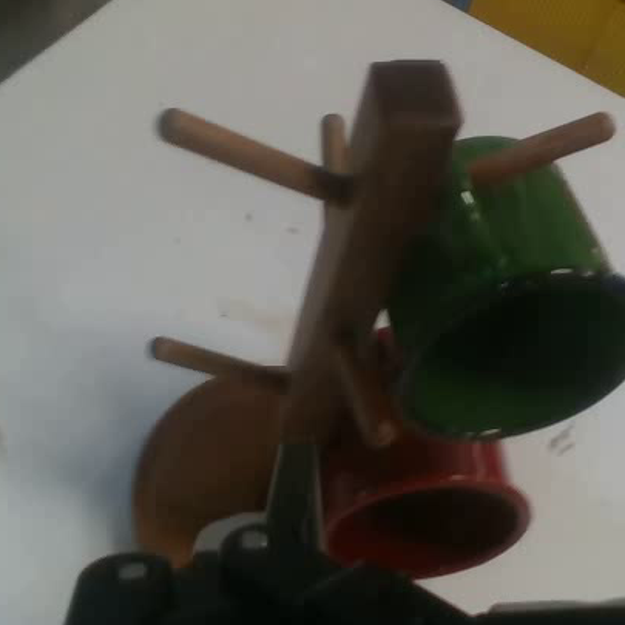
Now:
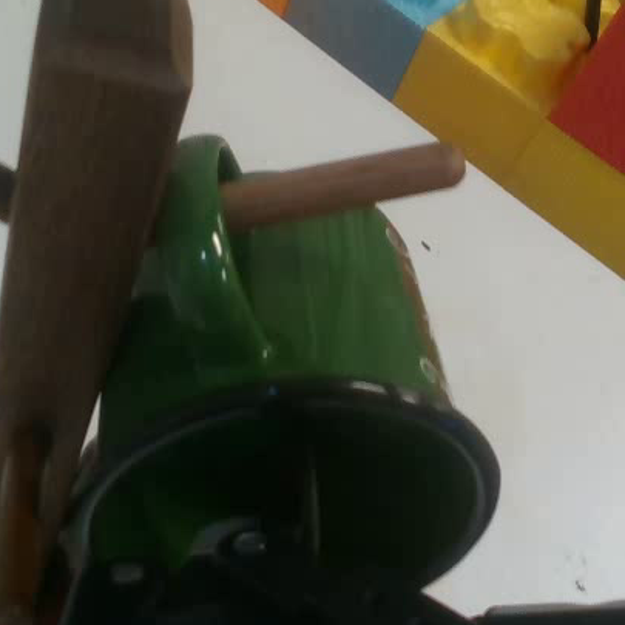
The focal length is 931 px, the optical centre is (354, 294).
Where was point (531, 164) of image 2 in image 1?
[609, 46]
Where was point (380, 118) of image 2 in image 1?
[474, 38]
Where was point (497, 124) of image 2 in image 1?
[572, 14]
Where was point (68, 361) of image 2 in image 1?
[375, 284]
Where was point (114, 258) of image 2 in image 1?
[410, 219]
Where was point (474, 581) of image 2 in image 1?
[619, 412]
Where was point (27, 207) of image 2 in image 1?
[366, 199]
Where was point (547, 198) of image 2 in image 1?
out of view
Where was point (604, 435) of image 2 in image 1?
out of view
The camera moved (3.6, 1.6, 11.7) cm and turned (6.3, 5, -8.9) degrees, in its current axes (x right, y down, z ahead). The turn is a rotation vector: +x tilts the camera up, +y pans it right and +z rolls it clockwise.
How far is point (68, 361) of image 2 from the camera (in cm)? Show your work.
Match in image 1: (375, 284)
Lens distortion: small
Corrected for the turn = (375, 284) rotated by (-6.3, -5, 8.9) degrees = (287, 383)
Parallax in x = 287 − 68 = 219 px
Pixels from centre = 287 − 354 = -67 px
Depth = (focal length × move right − pixels from centre × move ahead) ÷ parallax = (931 × 3.6 − (-67) × 11.7) ÷ 219 = (3351.6 − (-783.9)) ÷ 219 = 4135.5 ÷ 219 = 18.9 cm
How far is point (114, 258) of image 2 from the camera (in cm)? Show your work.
Match in image 1: (410, 219)
Lens distortion: small
Corrected for the turn = (410, 219) rotated by (-6.3, -5, 8.9) degrees = (332, 324)
Parallax in x = 332 − 114 = 218 px
Pixels from centre = 332 − 354 = -22 px
Depth = (focal length × move right − pixels from centre × move ahead) ÷ parallax = (931 × 3.6 − (-22) × 11.7) ÷ 218 = (3351.6 − (-257.4)) ÷ 218 = 3609 ÷ 218 = 16.6 cm
